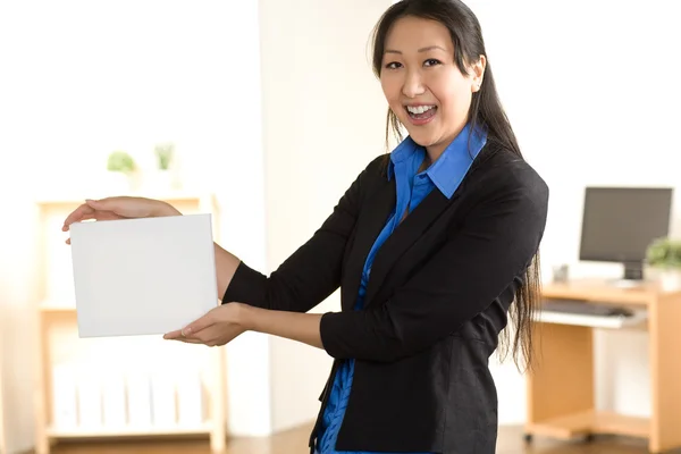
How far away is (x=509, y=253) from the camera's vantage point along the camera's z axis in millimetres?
1690

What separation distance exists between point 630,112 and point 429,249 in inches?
144

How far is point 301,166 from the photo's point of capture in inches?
211

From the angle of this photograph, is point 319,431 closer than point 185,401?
Yes

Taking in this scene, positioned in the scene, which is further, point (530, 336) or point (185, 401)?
point (185, 401)

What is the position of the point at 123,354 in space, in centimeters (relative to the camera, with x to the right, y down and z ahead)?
(-109, 64, 530)

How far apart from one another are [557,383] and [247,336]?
4.99ft

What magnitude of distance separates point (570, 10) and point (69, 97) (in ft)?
8.16

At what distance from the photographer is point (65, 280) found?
17.3ft

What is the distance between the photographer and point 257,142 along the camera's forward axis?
5145 mm

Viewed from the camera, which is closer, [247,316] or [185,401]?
[247,316]

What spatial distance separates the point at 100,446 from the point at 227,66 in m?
1.95

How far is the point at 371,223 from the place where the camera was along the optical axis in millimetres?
1823

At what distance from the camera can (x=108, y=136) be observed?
5230 millimetres

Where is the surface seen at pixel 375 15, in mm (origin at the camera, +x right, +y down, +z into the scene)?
(184, -1127, 5652)

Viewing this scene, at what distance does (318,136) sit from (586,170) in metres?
1.35

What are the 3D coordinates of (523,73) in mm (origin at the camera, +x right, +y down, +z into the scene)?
(921, -773, 5332)

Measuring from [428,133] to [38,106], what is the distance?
378cm

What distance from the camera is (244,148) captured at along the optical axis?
5.15m

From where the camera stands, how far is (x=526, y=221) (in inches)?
66.9

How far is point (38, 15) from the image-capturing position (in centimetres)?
513
